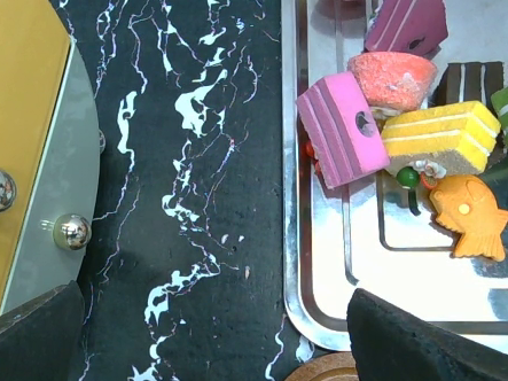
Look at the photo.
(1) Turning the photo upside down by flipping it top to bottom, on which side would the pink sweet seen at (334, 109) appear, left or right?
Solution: Right.
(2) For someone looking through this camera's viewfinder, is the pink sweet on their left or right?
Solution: Right.
